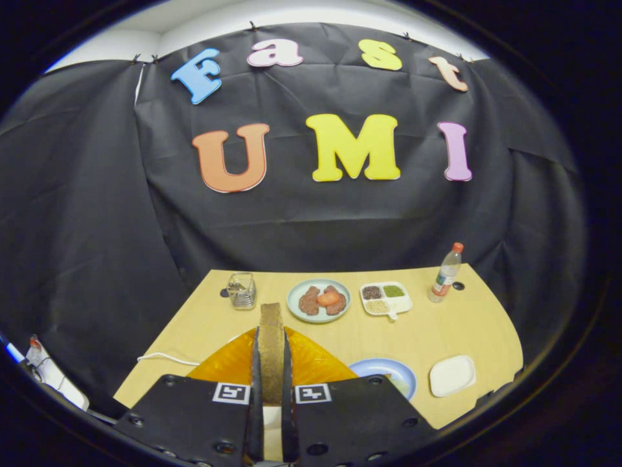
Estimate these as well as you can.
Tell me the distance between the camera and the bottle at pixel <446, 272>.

about 54.2 cm

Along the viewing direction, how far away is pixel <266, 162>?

about 75.8 cm

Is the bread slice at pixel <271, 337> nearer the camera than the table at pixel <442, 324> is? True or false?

true

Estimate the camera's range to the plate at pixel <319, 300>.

about 62.1 cm

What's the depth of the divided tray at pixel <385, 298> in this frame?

about 62.2 cm

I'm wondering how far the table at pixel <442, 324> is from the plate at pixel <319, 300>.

about 42.5 cm

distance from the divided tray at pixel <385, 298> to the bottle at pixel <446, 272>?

about 22.6 cm

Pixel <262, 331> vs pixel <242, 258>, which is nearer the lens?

pixel <262, 331>

